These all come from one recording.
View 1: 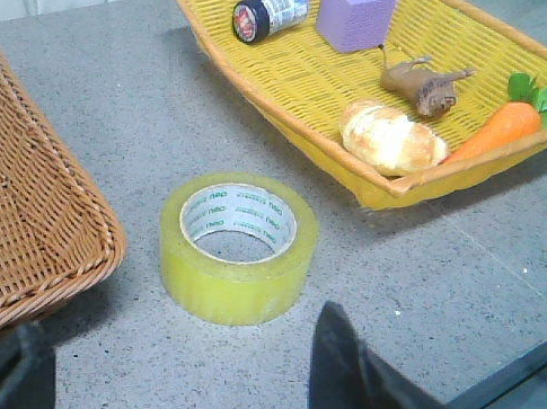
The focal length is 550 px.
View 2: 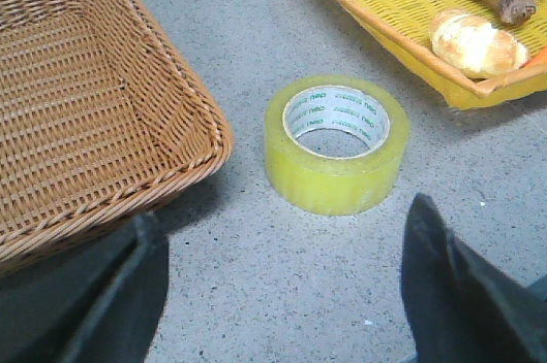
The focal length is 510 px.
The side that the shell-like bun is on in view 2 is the right.
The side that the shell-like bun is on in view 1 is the right.
